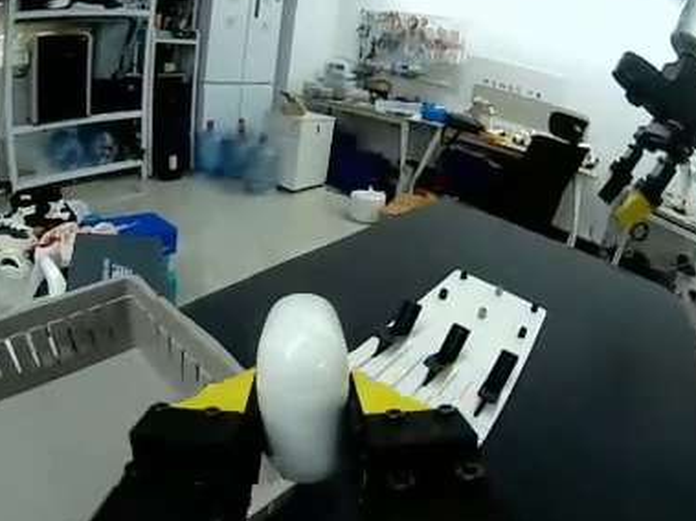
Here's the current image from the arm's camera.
> Range to the point at [360, 257]? Tell me briefly.
It's 60cm away.
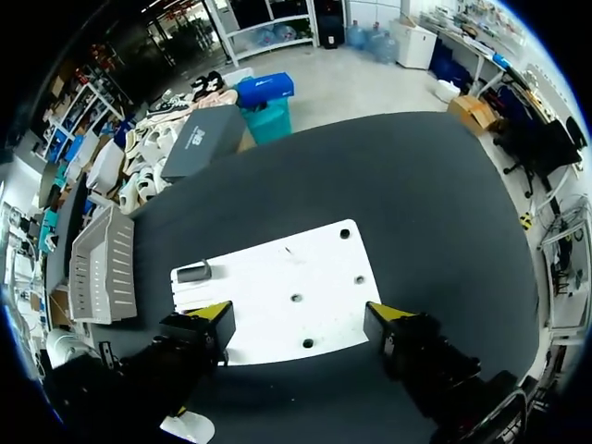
> Range to the point at [331, 68]? Tell me briefly.
It's 156cm away.
